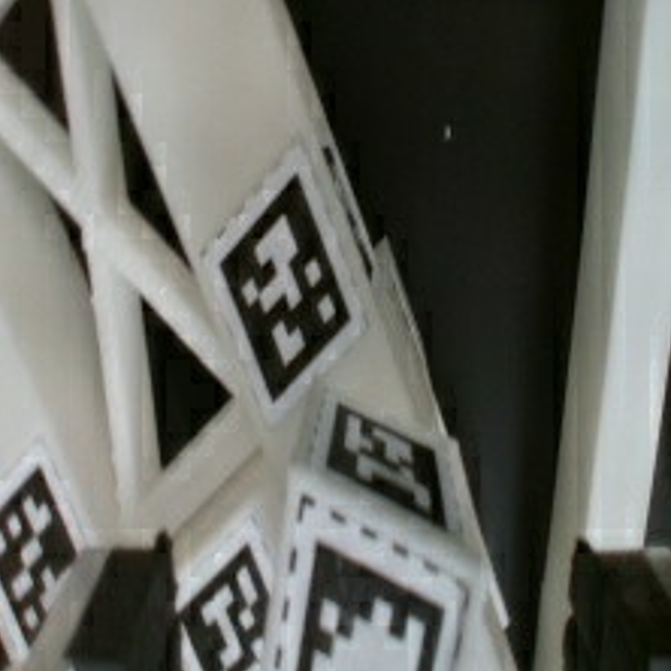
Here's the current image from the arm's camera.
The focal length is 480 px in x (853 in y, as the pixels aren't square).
Pixel <267, 466> is how far from the camera (inches)? Digits only. 4.2
Please report the distance between the lens and pixel <222, 140>. Use inches. Digits only. 3.9
Need to know if pixel <491, 92> is further from the camera than pixel <312, 282>. (yes/no) Yes
How far does pixel <237, 587> lie from the point of view of this shot (inches)? Digits only. 4.3
Need depth of pixel <327, 158> from the camera. Use inches. Digits only. 4.0
Does pixel <249, 28> lie beyond 9 in of the camera? (yes/no) No
